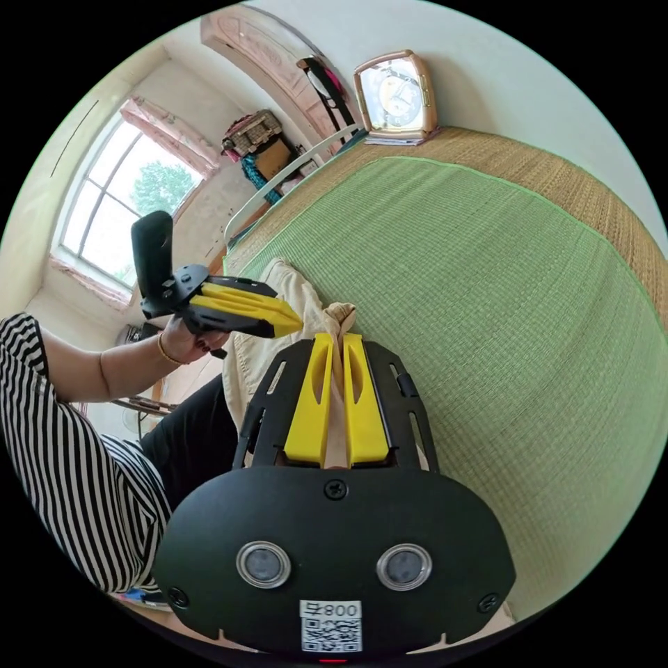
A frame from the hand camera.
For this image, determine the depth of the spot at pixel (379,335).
around 28.2 cm
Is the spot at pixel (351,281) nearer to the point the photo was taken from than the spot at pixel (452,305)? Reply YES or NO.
NO
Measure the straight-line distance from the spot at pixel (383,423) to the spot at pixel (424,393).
around 18.1 cm
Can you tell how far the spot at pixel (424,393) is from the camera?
around 22.2 cm
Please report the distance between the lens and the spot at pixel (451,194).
around 30.8 cm
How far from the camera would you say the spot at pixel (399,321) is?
around 27.8 cm
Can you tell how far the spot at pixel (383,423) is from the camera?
around 7.0 cm
